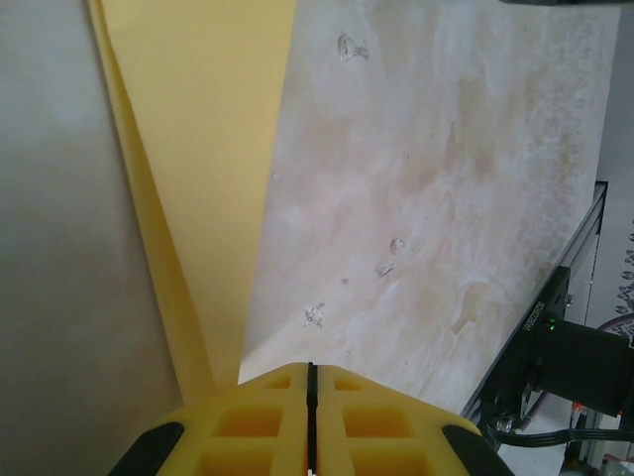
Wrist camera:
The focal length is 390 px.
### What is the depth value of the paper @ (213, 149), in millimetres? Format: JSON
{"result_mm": 81}

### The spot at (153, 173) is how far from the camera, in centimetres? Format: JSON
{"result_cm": 7.4}

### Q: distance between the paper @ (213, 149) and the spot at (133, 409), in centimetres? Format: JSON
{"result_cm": 5.8}

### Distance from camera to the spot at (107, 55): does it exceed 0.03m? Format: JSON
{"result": true}

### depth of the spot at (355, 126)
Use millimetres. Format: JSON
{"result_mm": 118}

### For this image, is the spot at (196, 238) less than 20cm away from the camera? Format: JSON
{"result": true}

